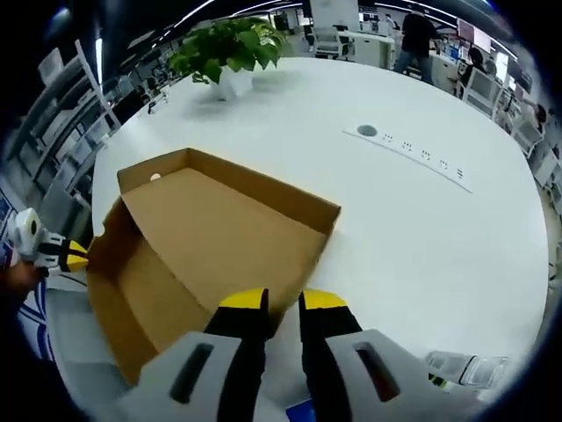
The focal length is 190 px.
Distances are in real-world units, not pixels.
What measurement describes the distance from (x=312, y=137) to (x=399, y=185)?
0.184m

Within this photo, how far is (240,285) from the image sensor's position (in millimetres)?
142

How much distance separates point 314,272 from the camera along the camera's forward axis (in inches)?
8.02

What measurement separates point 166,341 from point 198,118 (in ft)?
1.956

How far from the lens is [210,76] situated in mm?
365

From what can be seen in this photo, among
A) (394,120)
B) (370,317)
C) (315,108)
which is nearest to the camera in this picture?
(370,317)

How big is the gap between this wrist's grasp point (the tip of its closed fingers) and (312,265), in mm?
43

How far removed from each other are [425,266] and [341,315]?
18.5 centimetres

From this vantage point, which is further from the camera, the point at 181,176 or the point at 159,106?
the point at 159,106

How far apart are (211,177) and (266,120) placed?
0.208 metres

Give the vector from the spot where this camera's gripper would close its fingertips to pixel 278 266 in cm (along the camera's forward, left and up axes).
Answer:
(3.9, 1.4, 0.1)

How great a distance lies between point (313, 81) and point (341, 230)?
0.532m

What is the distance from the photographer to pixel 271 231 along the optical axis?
208 millimetres

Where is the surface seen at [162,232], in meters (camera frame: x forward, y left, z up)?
(0.175, 0.134, -0.027)

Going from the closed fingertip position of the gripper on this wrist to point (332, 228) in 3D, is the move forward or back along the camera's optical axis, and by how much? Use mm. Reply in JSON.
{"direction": "forward", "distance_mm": 65}

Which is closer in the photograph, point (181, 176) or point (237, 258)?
point (237, 258)

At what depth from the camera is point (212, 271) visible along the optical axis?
0.149 m

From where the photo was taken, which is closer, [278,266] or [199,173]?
[278,266]

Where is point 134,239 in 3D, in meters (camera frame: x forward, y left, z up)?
(0.264, 0.277, -0.059)

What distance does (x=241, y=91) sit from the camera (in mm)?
525

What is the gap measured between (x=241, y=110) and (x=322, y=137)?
0.271 metres

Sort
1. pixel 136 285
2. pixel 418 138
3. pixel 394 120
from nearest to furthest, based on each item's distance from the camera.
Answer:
1. pixel 136 285
2. pixel 418 138
3. pixel 394 120

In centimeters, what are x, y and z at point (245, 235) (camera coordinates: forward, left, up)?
(19.8, 3.9, -3.0)

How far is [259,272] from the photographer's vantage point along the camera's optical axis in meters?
0.158

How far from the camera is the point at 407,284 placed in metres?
0.169

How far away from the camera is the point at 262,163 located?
0.318 m

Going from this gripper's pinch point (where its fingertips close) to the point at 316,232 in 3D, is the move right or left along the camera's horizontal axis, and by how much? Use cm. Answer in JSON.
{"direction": "right", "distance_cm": 2.9}
